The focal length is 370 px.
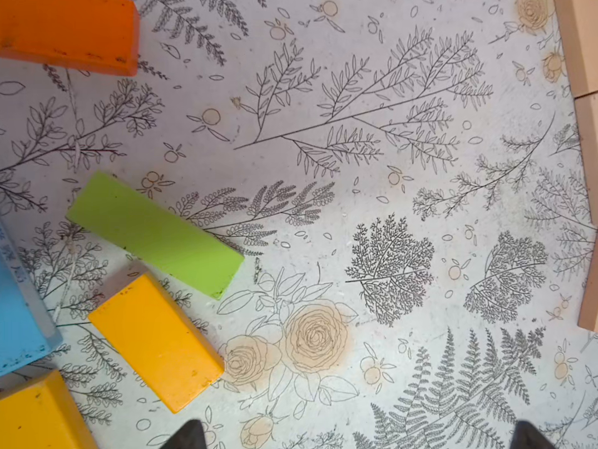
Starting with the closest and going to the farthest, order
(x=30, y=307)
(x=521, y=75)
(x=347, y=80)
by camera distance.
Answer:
(x=30, y=307)
(x=347, y=80)
(x=521, y=75)

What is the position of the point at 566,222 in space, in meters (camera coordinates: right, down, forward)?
(0.197, -0.001, 0.245)

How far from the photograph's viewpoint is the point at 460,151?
22.6cm

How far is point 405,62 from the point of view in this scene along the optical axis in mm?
216

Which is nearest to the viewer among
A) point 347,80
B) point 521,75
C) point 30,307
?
point 30,307

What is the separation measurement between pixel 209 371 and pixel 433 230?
0.480 feet

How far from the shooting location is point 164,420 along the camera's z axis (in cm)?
20.6

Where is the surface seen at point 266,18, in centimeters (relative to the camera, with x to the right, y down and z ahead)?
(-1.5, -10.2, 20.2)

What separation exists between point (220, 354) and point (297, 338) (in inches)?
1.62

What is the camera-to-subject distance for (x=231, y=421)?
21.1cm

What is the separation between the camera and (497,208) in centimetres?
23.3

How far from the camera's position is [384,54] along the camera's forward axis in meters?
0.214

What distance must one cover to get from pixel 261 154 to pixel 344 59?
70 millimetres

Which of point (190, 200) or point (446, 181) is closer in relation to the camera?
point (190, 200)

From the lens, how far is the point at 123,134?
195 millimetres

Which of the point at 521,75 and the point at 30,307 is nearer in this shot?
the point at 30,307

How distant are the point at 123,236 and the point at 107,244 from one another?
0.050ft

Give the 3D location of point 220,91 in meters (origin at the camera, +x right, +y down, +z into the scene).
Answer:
(-0.038, -0.064, 0.201)

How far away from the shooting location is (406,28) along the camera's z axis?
0.215 meters

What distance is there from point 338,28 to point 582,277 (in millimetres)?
240

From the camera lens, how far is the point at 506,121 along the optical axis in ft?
0.758

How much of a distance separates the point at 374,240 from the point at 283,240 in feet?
0.177

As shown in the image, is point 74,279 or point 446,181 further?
point 446,181
